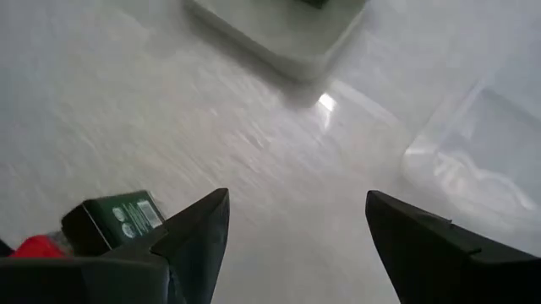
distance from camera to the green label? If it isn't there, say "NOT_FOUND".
Approx. 219 millimetres.

